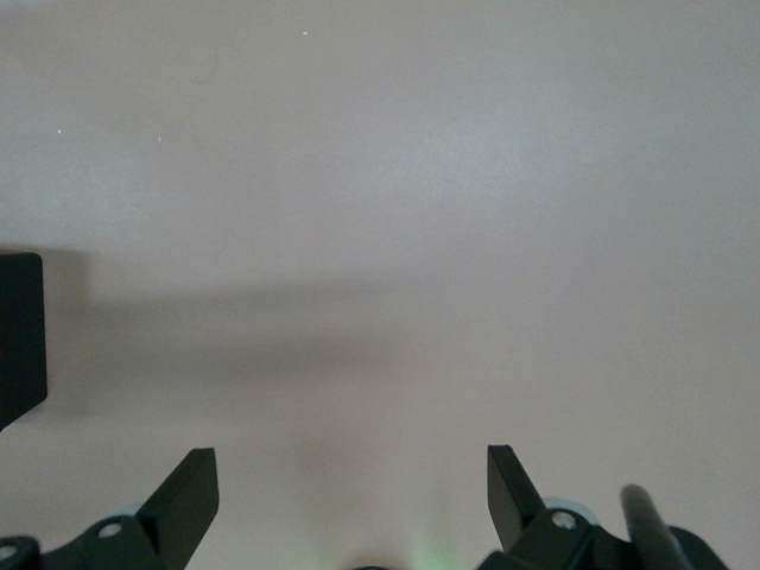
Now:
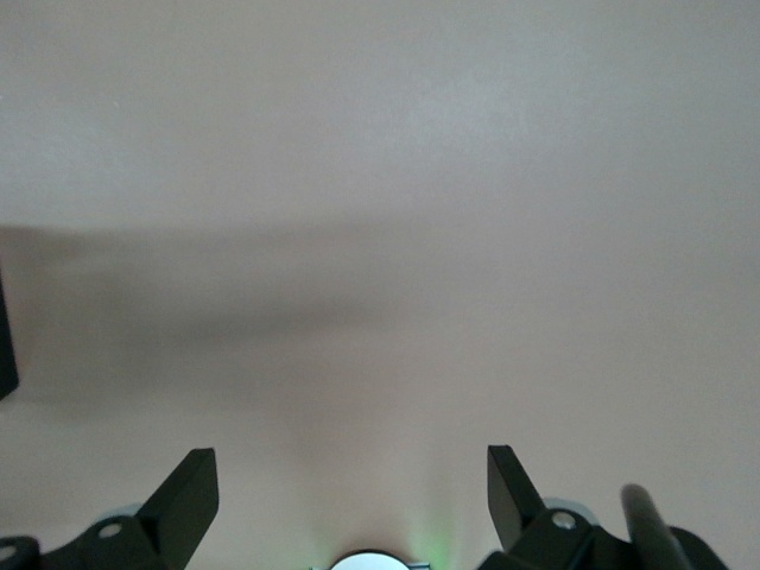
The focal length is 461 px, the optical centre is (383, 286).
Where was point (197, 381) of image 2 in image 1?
[215, 393]
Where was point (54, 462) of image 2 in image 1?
[73, 471]
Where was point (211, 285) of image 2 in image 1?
[233, 302]
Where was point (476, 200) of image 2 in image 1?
[475, 228]
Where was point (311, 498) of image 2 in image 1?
[318, 511]
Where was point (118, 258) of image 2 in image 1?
[149, 276]
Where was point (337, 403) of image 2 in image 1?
[345, 416]
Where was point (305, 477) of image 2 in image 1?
[313, 490]
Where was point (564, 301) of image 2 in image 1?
[556, 321]
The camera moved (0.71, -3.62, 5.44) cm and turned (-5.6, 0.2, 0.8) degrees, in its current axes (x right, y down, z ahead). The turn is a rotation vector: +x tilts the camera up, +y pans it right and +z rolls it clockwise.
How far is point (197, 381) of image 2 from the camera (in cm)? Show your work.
Match in image 1: (215, 393)
Lens distortion: small
Without the rotation = (215, 393) rotated by (5.6, -0.2, -0.8) degrees = (217, 349)
Parallax in y = 349 - 381 = -32 px
Pixels from centre = 349 - 286 = 63 px
Depth = (focal length * move down - pixels from centre * move ahead) / parallax = (461 * (-3.62) - 63 * 5.44) / (-32) = (-1668.82 - 342.72) / (-32) = -2011.54 / (-32) = 62.9 cm
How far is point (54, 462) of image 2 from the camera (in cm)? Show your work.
Match in image 1: (73, 471)
Lens distortion: small
Without the rotation = (73, 471) rotated by (5.6, -0.2, -0.8) degrees = (83, 425)
Parallax in y = 425 - 462 = -37 px
Pixels from centre = 425 - 286 = 139 px
Depth = (focal length * move down - pixels from centre * move ahead) / parallax = (461 * (-3.62) - 139 * 5.44) / (-37) = (-1668.82 - 756.16) / (-37) = -2424.98 / (-37) = 65.5 cm
